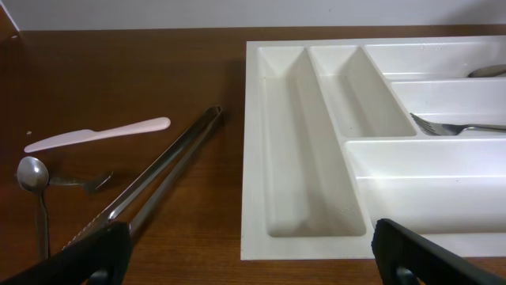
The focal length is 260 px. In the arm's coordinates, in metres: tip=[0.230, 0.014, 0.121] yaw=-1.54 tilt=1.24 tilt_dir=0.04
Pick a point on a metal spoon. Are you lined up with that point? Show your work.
Metal spoon: pixel (32, 170)
Where the gripper would land if lowered straight down: below the picture
Gap right in the picture ≈ -0.234 m
Gap up in the picture ≈ 0.122 m
Picture right, in the arm's axes = (cos(yaw), sin(yaw)) = (cos(-1.54), sin(-1.54)) = (0.031, -1.000)
Picture up, in the arm's axes = (-sin(yaw), cos(yaw)) = (1.000, 0.031)
Move = gap right × picture right + gap up × picture up = -0.234 × (0.031, -1.000) + 0.122 × (1.000, 0.031) = (0.115, 0.238) m
Target = tip + move = (0.230, 0.014) + (0.115, 0.238) = (0.345, 0.252) m
Distance to move = √(0.115² + 0.238²) = 0.264 m
Lined up (within 0.02 m)? 0.264 ≥ 0.02, so no
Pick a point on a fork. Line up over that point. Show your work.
Fork: pixel (436, 129)
Where the gripper would land if lowered straight down: below the picture
Gap right in the picture ≈ 0.230 m
Gap up in the picture ≈ 0.200 m
Picture right, in the arm's axes = (cos(yaw), sin(yaw)) = (cos(-1.54), sin(-1.54)) = (0.031, -1.000)
Picture up, in the arm's axes = (-sin(yaw), cos(yaw)) = (1.000, 0.031)
Move = gap right × picture right + gap up × picture up = 0.230 × (0.031, -1.000) + 0.200 × (1.000, 0.031) = (0.207, -0.224) m
Target = tip + move = (0.230, 0.014) + (0.207, -0.224) = (0.437, -0.210) m
Distance to move = √(0.207² + (-0.224)²) = 0.305 m
Lined up to begin with (within 0.02 m)? 0.305 ≥ 0.02, so no
